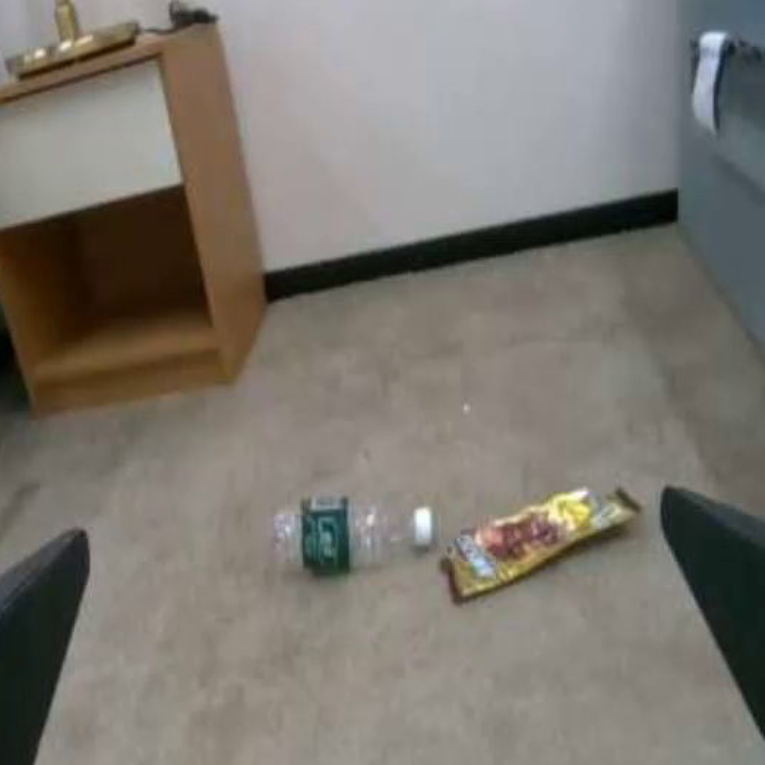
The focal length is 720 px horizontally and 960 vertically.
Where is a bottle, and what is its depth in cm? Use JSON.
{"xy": [328, 534], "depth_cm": 79.8}
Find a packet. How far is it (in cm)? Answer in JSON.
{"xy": [489, 556], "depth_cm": 77.4}
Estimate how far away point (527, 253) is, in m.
1.439
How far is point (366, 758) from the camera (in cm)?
63.2
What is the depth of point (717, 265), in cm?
110.9
